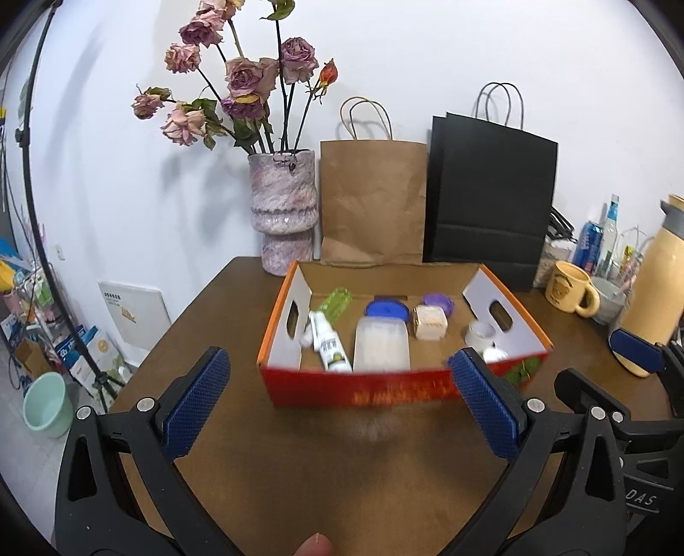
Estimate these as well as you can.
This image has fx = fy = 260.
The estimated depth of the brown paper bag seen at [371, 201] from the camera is 47.4 cm.
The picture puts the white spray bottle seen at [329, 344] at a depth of 29.4 cm.
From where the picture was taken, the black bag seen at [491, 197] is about 40.0 cm away.
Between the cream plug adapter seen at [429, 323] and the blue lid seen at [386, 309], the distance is 7.5 cm.
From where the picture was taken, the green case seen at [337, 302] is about 39.1 cm away.
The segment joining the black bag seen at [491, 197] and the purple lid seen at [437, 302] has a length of 21.3 cm.
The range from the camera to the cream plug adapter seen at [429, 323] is 33.6 cm.
